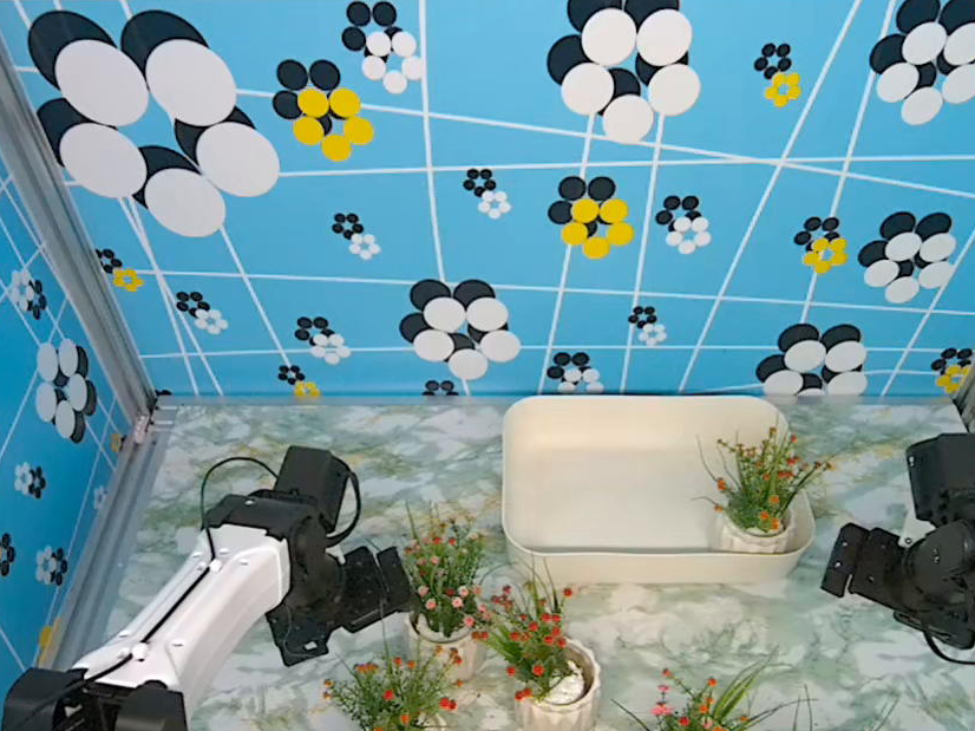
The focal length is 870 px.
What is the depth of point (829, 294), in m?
1.124
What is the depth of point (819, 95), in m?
0.934
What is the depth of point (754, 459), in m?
1.002
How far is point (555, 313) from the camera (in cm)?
117.1
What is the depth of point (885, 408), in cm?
123.4
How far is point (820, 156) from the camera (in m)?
0.986
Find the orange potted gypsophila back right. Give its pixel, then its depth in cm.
(761, 480), 99.7 cm
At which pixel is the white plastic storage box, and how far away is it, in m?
(603, 493), 1.118 m
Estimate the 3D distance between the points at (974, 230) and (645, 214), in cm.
40.4
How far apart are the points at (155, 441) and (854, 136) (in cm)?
96.7
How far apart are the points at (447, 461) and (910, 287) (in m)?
0.643
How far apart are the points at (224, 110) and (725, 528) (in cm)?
72.5
